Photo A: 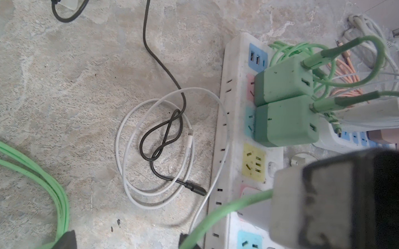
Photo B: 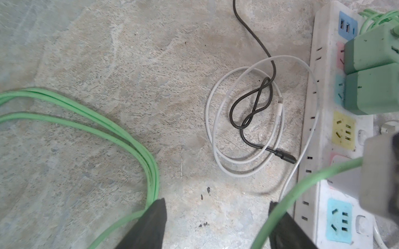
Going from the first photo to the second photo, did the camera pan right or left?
left

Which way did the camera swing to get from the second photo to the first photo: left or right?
right

